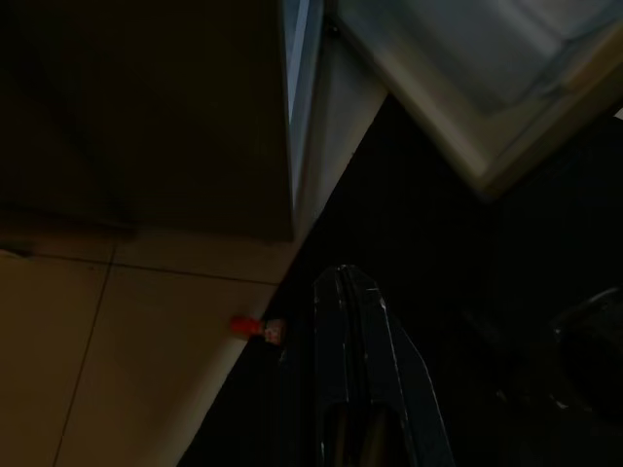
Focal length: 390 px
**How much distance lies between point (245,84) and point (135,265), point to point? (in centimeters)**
approx. 51.9 centimeters

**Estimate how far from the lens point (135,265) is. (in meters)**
approx. 0.701 meters

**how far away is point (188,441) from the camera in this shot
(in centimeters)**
approx. 60.5 centimeters

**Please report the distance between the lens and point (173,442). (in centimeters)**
approx. 60.4 centimeters

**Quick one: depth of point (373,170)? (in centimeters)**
approx. 75.5 centimeters

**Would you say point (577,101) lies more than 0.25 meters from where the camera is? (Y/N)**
Y

